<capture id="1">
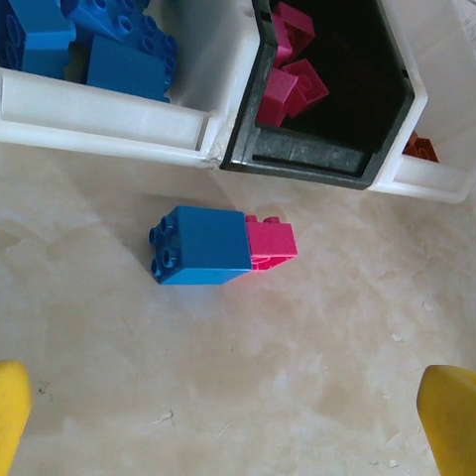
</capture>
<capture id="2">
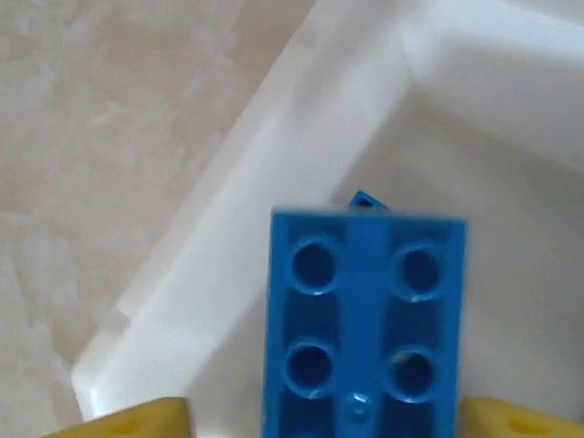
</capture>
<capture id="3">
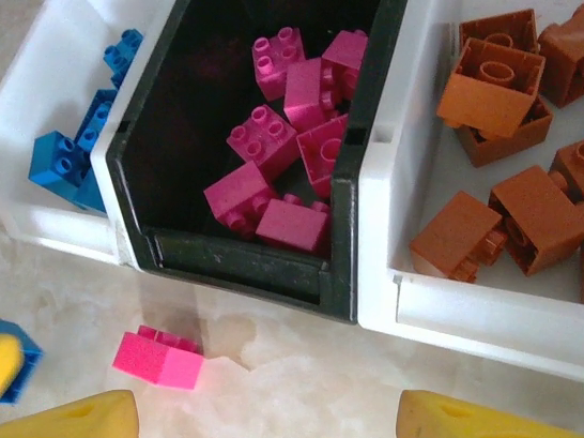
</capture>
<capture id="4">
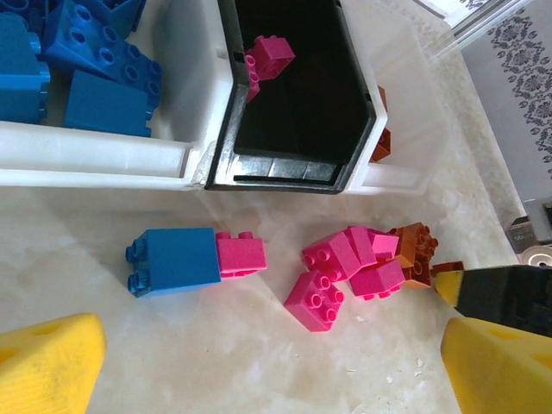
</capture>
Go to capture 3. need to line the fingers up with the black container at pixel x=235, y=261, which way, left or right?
For the black container at pixel x=235, y=261, it's left.

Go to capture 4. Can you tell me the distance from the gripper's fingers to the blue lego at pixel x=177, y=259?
Looks like 9.7 centimetres.

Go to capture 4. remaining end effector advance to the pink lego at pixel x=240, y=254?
Estimated 9.9 centimetres.

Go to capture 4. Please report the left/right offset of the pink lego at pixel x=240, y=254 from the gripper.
1.9 centimetres left.

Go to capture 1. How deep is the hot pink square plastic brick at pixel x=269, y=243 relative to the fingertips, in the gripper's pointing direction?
The hot pink square plastic brick at pixel x=269, y=243: 11.6 centimetres.

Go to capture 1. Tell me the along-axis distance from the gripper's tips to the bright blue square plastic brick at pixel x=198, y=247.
About 9.5 centimetres, forward only.

